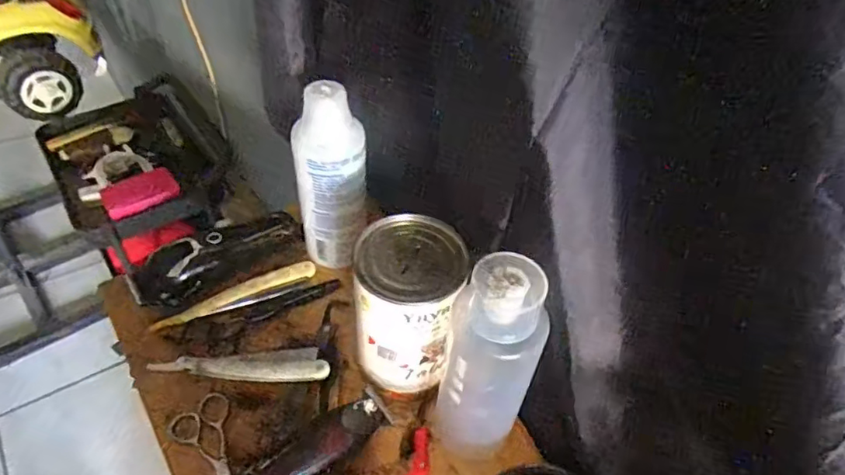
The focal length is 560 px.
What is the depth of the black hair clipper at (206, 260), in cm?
54.1
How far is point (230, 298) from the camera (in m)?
0.539
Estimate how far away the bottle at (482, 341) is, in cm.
38.5
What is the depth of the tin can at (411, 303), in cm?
44.2
